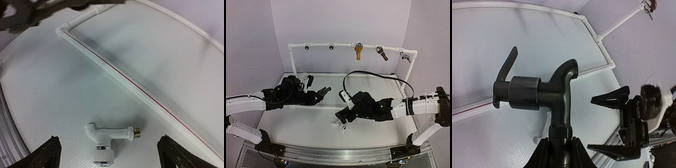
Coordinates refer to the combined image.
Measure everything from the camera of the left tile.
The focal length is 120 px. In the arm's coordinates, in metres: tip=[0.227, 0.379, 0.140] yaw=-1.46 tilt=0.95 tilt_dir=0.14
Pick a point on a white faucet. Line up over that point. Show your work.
White faucet: pixel (108, 135)
Where the gripper would land: (113, 143)
Offset right in the picture ≈ -0.009 m
Offset up in the picture ≈ 0.017 m
Picture right, in the arm's axes = (cos(yaw), sin(yaw)) = (cos(-1.46), sin(-1.46)) = (0.111, -0.994)
Picture up, in the arm's axes = (-sin(yaw), cos(yaw)) = (0.994, 0.111)
Move = offset right · picture right + offset up · picture up = -0.009 · (0.111, -0.994) + 0.017 · (0.994, 0.111) = (0.016, 0.011) m
Target = tip + move = (0.227, 0.379) + (0.016, 0.011) = (0.243, 0.390) m
Length of the move = √(0.016² + 0.011²) = 0.019 m
Already lined up (within 0.02 m)? 0.019 < 0.02, so yes
